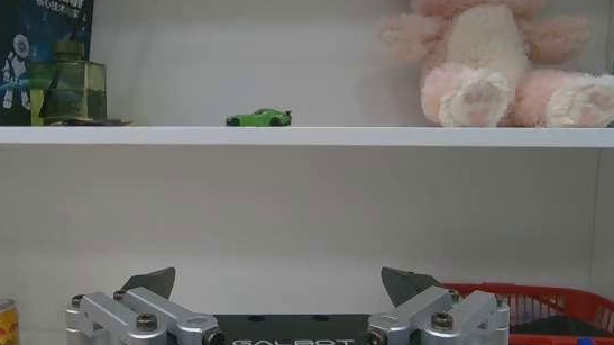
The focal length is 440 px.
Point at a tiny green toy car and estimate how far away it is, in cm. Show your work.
Location: (257, 118)
Edges: (228, 117), (291, 117)
Size in the image = 291 − 228 = 63 px
True size ≈ 7.8 cm
Depth = focal length × true size / size in the image = 440 × 7.8 / 63 = 54.5 cm
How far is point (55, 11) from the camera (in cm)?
62.9
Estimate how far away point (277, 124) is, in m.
0.54
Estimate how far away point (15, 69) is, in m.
0.57
